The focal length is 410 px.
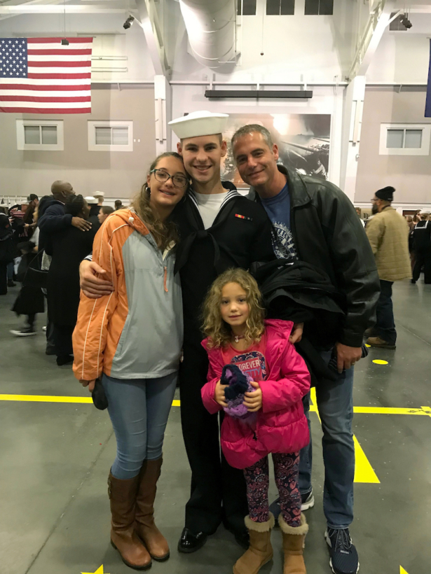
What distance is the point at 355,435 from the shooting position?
322cm

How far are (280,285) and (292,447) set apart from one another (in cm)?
70

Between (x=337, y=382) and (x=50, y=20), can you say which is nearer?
(x=337, y=382)

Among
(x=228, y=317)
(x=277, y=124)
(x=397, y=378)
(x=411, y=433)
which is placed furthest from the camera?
(x=277, y=124)

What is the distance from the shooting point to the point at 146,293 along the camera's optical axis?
1808 mm

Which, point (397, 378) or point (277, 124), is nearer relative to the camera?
point (397, 378)

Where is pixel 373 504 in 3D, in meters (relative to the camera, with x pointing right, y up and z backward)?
(0.92, -1.27, -2.41)

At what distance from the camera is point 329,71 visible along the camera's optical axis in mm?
12031

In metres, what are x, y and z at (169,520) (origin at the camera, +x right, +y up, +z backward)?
(-0.25, -1.29, -2.28)

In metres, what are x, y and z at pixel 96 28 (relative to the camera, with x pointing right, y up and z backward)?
(-3.61, 7.85, -12.55)

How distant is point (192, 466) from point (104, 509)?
2.25ft

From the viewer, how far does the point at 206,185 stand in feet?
6.21

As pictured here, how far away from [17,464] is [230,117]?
11350mm

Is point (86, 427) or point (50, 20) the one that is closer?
point (86, 427)

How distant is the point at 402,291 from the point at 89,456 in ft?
28.0

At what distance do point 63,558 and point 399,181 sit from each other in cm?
1400

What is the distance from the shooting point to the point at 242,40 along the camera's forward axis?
1210cm

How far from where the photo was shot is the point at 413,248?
11.1m

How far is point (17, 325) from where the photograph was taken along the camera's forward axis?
6066mm

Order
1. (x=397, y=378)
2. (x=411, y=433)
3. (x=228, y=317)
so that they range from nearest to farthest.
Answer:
(x=228, y=317)
(x=411, y=433)
(x=397, y=378)

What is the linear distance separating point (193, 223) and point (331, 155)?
1177cm

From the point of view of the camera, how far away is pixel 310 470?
7.84 feet

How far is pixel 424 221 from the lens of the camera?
32.2 ft
